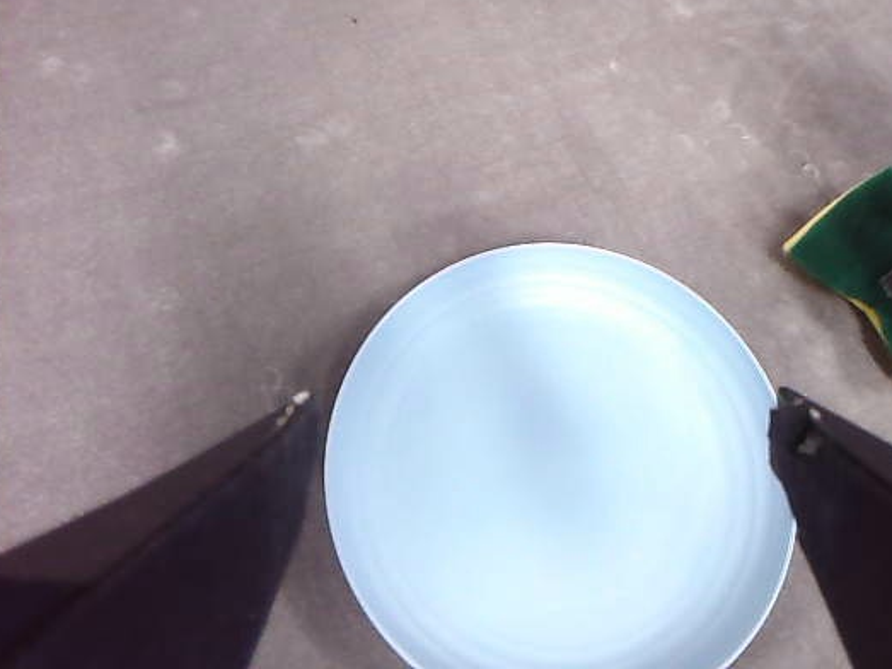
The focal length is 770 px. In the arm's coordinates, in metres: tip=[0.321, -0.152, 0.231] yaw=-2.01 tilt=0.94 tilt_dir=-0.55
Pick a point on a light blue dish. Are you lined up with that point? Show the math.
Light blue dish: at (555, 497)
Spot straight below the gripper: (472, 618)
Error right in the picture ≈ 0.034 m
Error up in the picture ≈ 0.049 m
Picture right, in the arm's axes = (cos(yaw), sin(yaw)) = (cos(-2.01), sin(-2.01)) = (-0.425, -0.905)
Picture up, in the arm's axes = (-sin(yaw), cos(yaw)) = (0.905, -0.425)
Move = error right × picture right + error up × picture up = 0.034 × (-0.425, -0.905) + 0.049 × (0.905, -0.425) = (0.030, -0.052) m
Target = tip + move = (0.321, -0.152) + (0.030, -0.052) = (0.351, -0.204) m
Length of the move = √(0.030² + (-0.052)²) = 0.060 m
Lined up (within 0.02 m)? 0.060 ≥ 0.02, so no
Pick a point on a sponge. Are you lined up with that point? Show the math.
Sponge: at (872, 229)
Spot straight below the gripper: (472, 618)
Error right in the picture ≈ 0.202 m
Error up in the picture ≈ 0.189 m
Picture right, in the arm's axes = (cos(yaw), sin(yaw)) = (cos(-2.01), sin(-2.01)) = (-0.425, -0.905)
Picture up, in the arm's axes = (-sin(yaw), cos(yaw)) = (0.905, -0.425)
Move = error right × picture right + error up × picture up = 0.202 × (-0.425, -0.905) + 0.189 × (0.905, -0.425) = (0.085, -0.263) m
Target = tip + move = (0.321, -0.152) + (0.085, -0.263) = (0.406, -0.415) m
Length of the move = √(0.085² + (-0.263)²) = 0.276 m
Lined up (within 0.02 m)? 0.276 ≥ 0.02, so no
